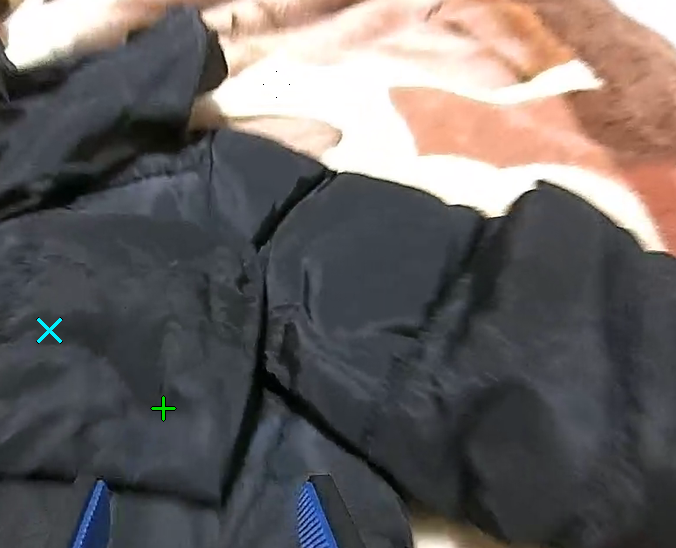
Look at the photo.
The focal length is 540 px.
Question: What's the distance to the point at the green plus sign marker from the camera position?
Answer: roughly 191 mm

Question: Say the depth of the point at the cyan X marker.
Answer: roughly 196 mm

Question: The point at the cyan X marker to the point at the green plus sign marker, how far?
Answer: roughly 60 mm

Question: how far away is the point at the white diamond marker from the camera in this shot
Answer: roughly 436 mm

